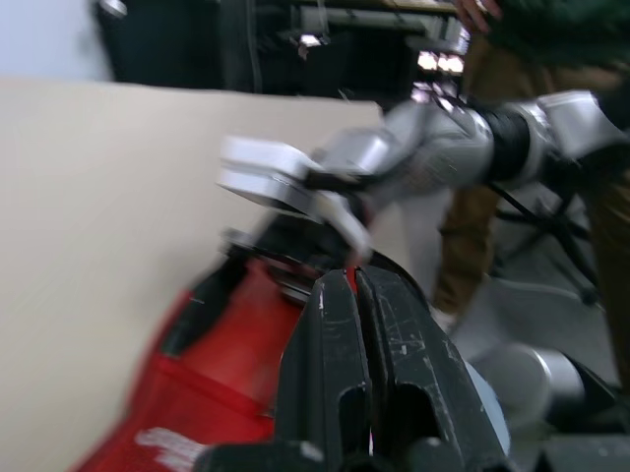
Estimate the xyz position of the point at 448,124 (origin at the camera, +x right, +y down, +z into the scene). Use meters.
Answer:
(0.091, -0.080, 0.261)

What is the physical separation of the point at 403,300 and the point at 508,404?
36.6 cm

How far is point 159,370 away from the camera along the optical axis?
0.217 m

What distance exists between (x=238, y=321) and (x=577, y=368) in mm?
326

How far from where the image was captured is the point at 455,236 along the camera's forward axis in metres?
1.029

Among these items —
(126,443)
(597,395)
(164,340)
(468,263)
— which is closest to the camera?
(126,443)

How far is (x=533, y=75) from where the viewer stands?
0.758 meters

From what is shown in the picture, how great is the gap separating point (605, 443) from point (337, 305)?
44 mm

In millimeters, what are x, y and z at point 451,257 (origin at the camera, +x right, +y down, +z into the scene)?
(376, 43, 1061)

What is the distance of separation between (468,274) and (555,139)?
834mm

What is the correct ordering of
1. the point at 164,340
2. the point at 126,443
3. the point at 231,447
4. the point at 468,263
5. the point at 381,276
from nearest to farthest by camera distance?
1. the point at 231,447
2. the point at 381,276
3. the point at 126,443
4. the point at 164,340
5. the point at 468,263

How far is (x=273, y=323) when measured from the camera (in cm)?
25.1

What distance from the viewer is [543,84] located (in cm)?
75.0

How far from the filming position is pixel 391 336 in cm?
6.5

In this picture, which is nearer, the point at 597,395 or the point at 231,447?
the point at 231,447

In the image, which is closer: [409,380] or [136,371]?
[409,380]

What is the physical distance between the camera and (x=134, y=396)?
8.06 inches

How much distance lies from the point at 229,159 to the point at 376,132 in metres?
0.109

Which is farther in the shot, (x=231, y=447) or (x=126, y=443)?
(x=126, y=443)

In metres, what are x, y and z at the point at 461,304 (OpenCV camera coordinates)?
(0.427, 0.183, 1.122)

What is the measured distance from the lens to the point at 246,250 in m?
0.249

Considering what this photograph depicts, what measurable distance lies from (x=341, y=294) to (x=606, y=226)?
2.897 feet

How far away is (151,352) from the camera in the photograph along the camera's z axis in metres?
0.227
